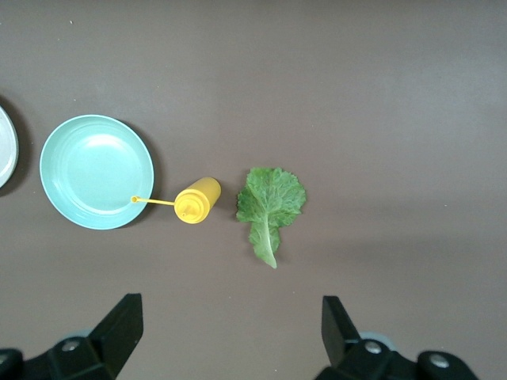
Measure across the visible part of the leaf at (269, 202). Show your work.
Actual size ≈ 13.9 cm
Edges: (251, 242), (284, 171)
Size in the image = √((284 - 251)² + (242 - 171)²) = 78 px
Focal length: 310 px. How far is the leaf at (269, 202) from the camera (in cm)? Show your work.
Distance from the camera = focal length · actual size / size in the image = 310 · 13.9 / 78 = 55.2 cm
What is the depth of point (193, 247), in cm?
56.7
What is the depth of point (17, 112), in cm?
53.4
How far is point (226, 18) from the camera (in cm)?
50.0
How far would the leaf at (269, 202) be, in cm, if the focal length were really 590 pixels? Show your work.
Distance from the camera = focal length · actual size / size in the image = 590 · 13.9 / 78 = 105.1 cm
